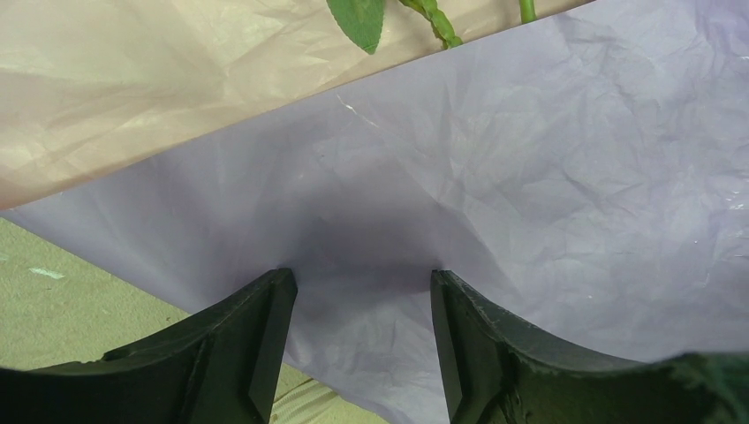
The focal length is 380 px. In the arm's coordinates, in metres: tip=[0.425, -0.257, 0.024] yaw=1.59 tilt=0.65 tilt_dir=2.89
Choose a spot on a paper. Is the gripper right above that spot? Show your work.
Paper: pixel (526, 162)
Going straight down, the gripper lands at: (358, 274)
Gap right in the image: about 0.065 m
Gap up in the image: about 0.045 m
Image right, in the arm's axes = (cos(yaw), sin(yaw)) = (cos(1.59), sin(1.59)) = (-0.019, 1.000)
Image up, in the arm's axes = (-sin(yaw), cos(yaw)) = (-1.000, -0.019)
Move = gap right * image right + gap up * image up = 0.065 * (-0.019, 1.000) + 0.045 * (-1.000, -0.019) = (-0.046, 0.064) m
Goal = tip + move = (0.425, -0.257) + (-0.046, 0.064) = (0.379, -0.193) m
Distance to move = sqrt((-0.046)^2 + 0.064^2) = 0.079 m
Lined up (within 0.02 m)? 0.079 >= 0.02, so no
